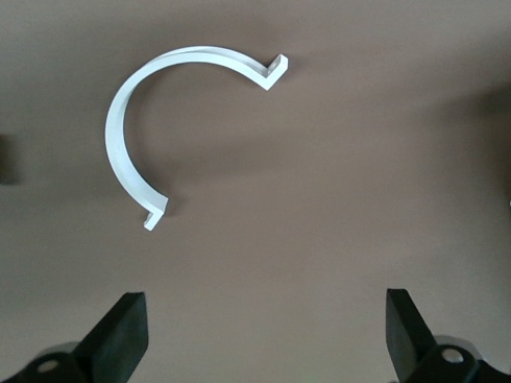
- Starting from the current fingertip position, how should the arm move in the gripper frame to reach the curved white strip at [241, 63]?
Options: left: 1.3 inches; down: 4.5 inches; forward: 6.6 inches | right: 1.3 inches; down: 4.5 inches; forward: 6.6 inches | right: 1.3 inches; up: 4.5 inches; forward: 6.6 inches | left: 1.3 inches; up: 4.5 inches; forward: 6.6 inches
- left: 1.3 inches; up: 4.5 inches; forward: 6.6 inches
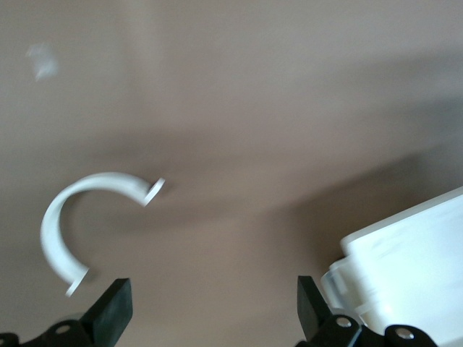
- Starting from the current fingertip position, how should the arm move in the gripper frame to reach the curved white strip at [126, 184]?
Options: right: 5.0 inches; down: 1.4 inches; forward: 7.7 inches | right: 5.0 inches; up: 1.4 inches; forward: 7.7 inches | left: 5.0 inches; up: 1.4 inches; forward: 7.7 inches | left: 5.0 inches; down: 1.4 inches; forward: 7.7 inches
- left: 5.0 inches; up: 1.4 inches; forward: 7.7 inches
